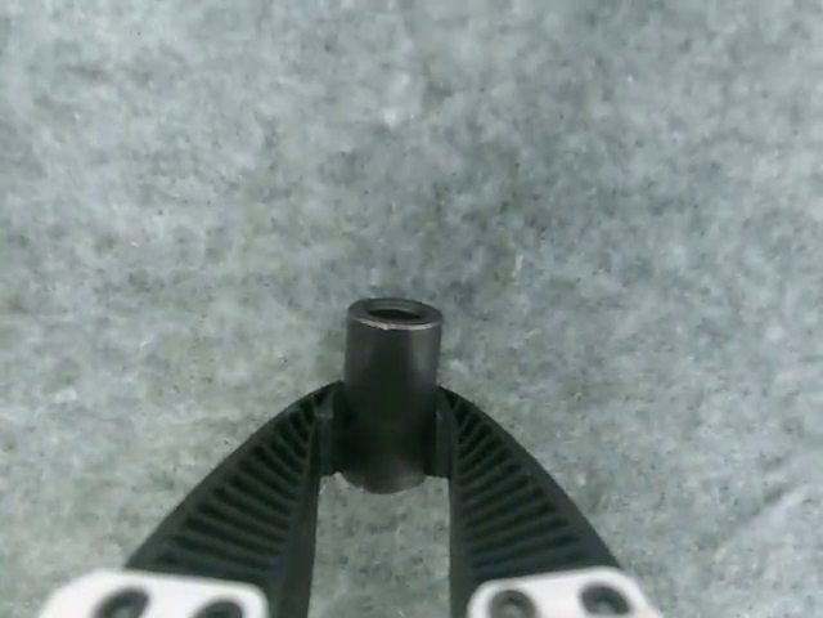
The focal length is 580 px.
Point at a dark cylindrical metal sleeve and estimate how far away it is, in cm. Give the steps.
Pixel: (392, 334)
Opposite edges: (385, 491), (395, 299)
Apparent size = sqrt((395 - 385)**2 + (491 - 299)**2) = 192 px
True size ~ 3.9 cm
Distance from the camera = focal length * true size / apparent size = 580 * 3.9 / 192 = 11.8 cm
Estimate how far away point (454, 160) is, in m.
0.13
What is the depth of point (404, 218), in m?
0.13
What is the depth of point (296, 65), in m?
0.12
